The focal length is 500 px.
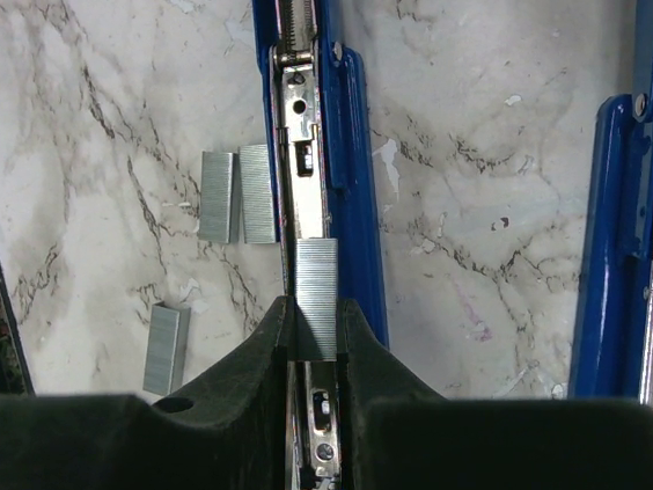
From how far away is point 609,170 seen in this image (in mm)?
148

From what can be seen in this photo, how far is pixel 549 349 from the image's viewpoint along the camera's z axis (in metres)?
0.166

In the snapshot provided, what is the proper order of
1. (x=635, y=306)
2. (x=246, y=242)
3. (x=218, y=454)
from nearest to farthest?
(x=218, y=454), (x=635, y=306), (x=246, y=242)

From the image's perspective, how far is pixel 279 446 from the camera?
93 millimetres

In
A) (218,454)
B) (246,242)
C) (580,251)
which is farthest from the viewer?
(246,242)

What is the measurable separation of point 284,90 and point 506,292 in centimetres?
9.7

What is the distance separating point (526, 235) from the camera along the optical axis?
0.164m

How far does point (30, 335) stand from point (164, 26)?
0.470 feet

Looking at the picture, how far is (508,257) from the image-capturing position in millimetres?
166

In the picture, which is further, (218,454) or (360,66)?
(360,66)

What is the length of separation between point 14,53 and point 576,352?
0.243 metres

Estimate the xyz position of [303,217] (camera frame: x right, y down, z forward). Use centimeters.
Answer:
(-0.7, -0.8, 15.3)

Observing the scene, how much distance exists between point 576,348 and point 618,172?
0.057m

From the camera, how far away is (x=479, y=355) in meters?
0.172

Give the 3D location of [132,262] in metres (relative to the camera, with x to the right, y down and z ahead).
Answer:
(-0.078, 0.007, 0.204)

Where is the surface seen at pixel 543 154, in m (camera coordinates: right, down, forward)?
(0.070, -0.029, 0.160)

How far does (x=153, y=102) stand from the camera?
194 mm

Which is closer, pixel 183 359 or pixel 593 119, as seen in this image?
pixel 593 119

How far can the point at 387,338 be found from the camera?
0.176 meters

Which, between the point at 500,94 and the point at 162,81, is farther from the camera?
the point at 162,81

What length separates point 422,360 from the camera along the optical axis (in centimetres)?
17.7

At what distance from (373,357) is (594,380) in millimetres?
95

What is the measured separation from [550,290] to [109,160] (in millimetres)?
172
